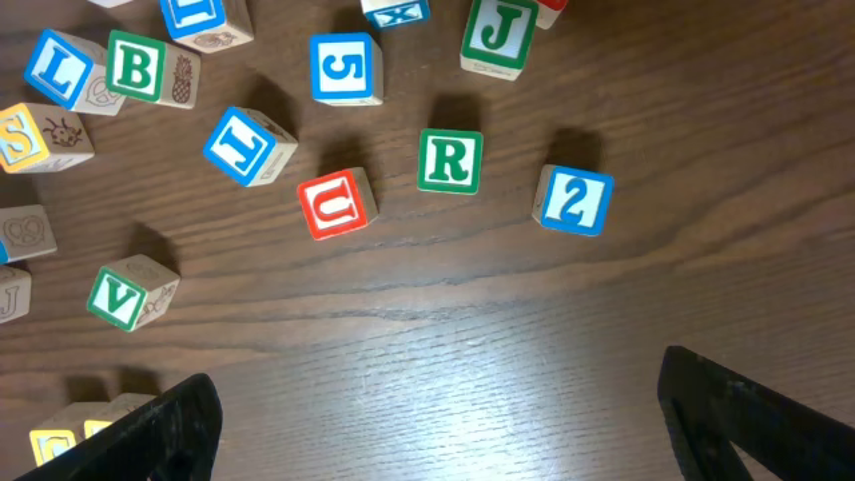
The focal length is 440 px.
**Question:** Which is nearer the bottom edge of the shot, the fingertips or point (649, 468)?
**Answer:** Point (649, 468).

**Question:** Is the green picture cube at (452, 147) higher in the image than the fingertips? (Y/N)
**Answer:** Y.

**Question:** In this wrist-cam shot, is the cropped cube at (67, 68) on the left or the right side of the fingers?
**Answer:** left

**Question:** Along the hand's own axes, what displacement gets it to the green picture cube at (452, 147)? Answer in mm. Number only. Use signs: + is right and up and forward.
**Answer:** (13, 24, 136)

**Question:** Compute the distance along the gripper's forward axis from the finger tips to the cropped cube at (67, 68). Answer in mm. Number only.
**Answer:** 161

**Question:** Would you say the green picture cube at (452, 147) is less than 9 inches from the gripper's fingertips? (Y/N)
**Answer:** Y.

